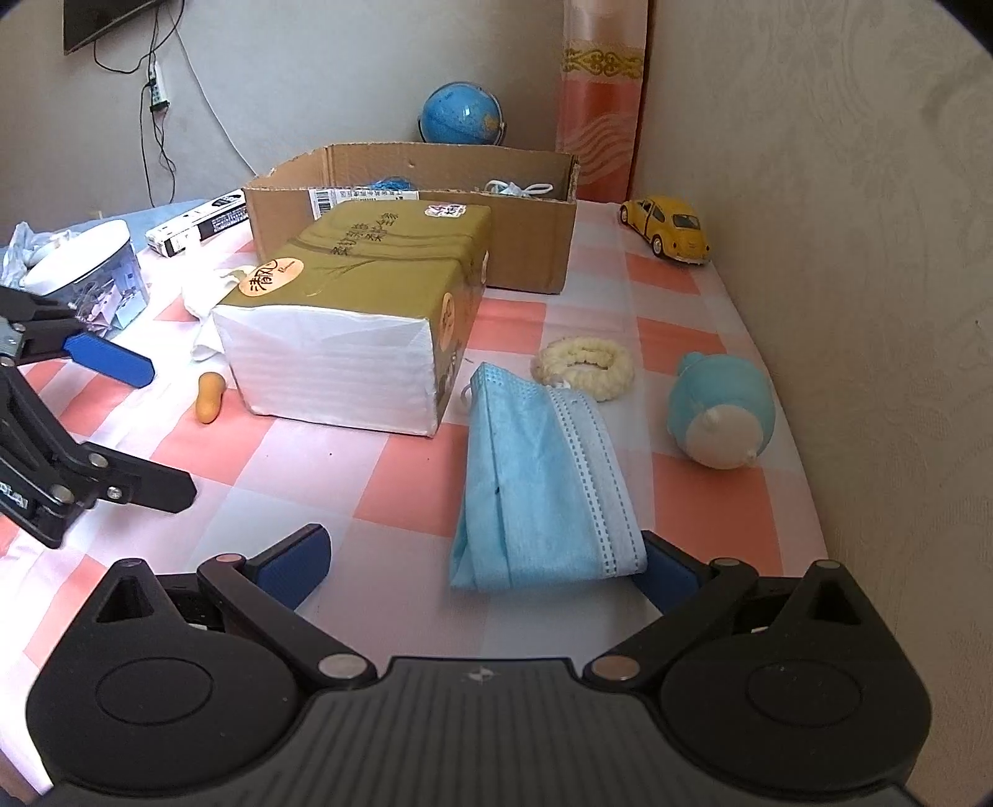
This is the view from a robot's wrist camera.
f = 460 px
If a depth image from this camera shows near things brighter, would the blue face mask appear brighter than the cream scrunchie?
1. no
2. yes
-> 2
A shout from the camera bounces off each object. Which of the globe or the cream scrunchie sends its echo back quicker?
1. the globe
2. the cream scrunchie
-> 2
If a waterline drawn on the image rose steadily from its bottom edge, which of the gold tissue pack or the blue face mask would it reach first?
1. the gold tissue pack
2. the blue face mask
-> 2
Horizontally in the camera view, the space between the yellow toy car and the globe lies on which side of the globe, left or right?
1. right
2. left
-> 1
Hauling the orange earplug over to the blue face mask, which side of the orange earplug is the trailing side, right or left?
1. left
2. right
-> 1
If the robot must leave behind whichever item appears nearer the bottom of the photo, which of the cream scrunchie or the yellow toy car does it take?
1. the yellow toy car
2. the cream scrunchie
-> 1
